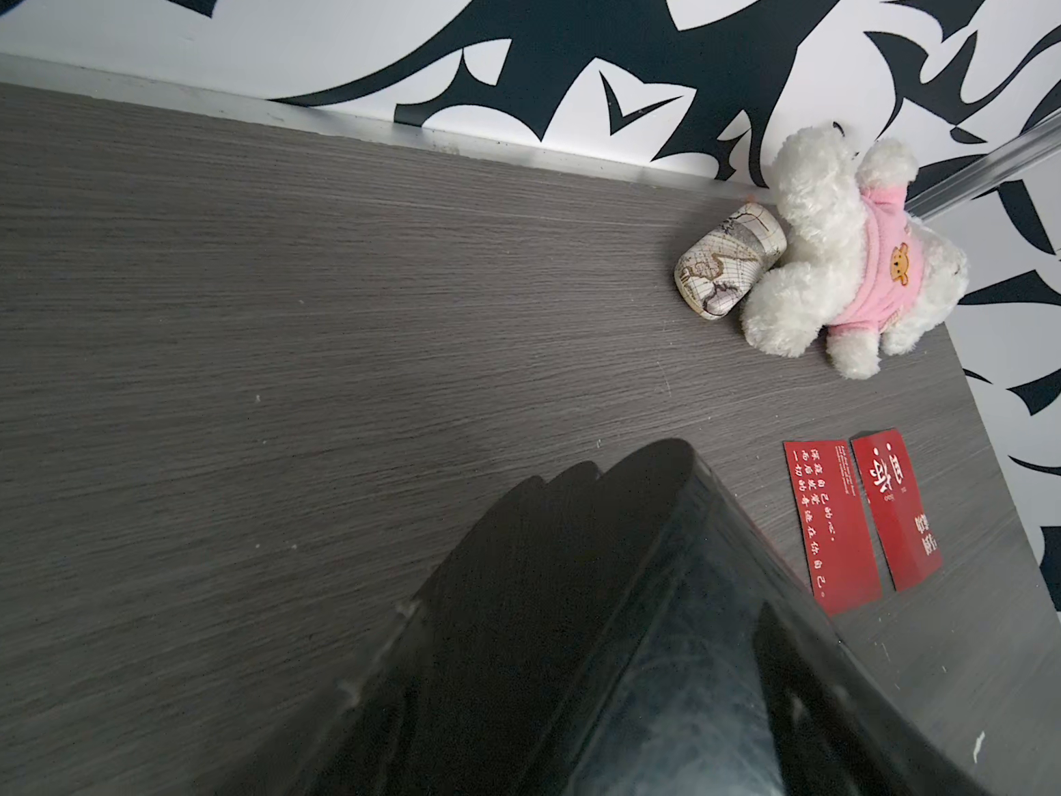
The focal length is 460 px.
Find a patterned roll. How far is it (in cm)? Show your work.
Position in the image: (717, 270)
Endpoints: (706, 235), (754, 283)
Size in pixels = √((754 − 706)² + (283 − 235)²) = 68 px
Physical size ≈ 6.0 cm
Distance from the camera = focal length × physical size / size in pixels = 460 × 6.0 / 68 = 40.6 cm
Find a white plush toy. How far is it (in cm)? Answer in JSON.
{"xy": [872, 276], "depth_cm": 44.9}
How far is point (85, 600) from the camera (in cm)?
18.9
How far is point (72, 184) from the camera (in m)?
0.23
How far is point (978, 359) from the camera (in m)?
0.71
